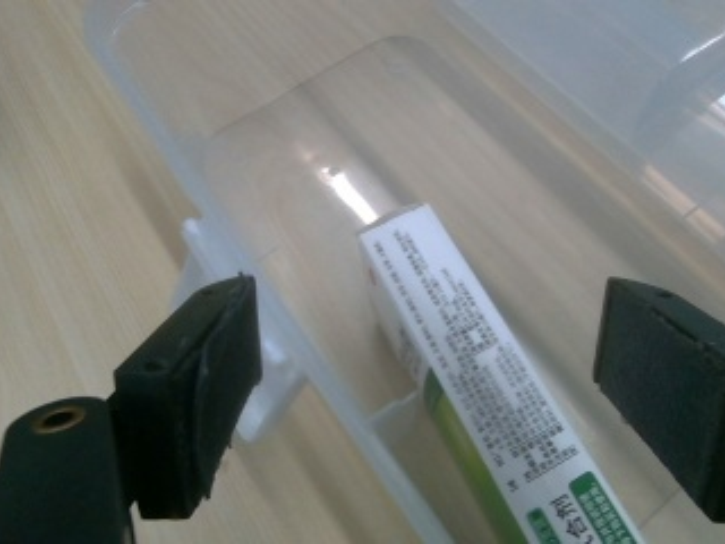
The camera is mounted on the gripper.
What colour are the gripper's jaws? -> Black
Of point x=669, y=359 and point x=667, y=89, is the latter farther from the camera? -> Yes
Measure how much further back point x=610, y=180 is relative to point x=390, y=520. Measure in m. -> 0.059 m
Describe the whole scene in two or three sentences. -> A slim white and green carton covered in small printed text stands in a clear plastic container on a light wood-grain surface. Black gripper jaws come in from the left and right, on either side of the carton. More clear plastic is visible at the top right.
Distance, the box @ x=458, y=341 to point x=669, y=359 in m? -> 0.072 m
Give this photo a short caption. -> Gripper reaching for a carton in a bin
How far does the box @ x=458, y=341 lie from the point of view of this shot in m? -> 0.146 m
